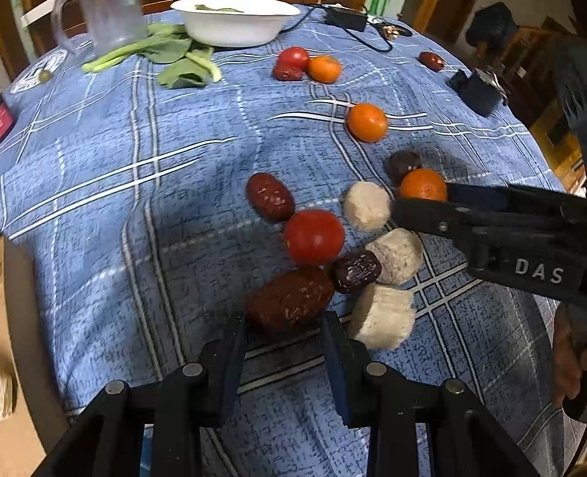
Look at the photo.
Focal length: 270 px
measured distance pixel (92, 78) to pixel (286, 324) (cm): 35
depth at pixel (144, 417) (cm): 6
pixel (76, 223) depth (cm): 13
pixel (286, 324) depth (from camera) (cm): 11
pixel (128, 156) z-depth (cm): 16
pixel (92, 78) distance from lens (cm): 21
pixel (74, 364) depth (from camera) (cm): 9
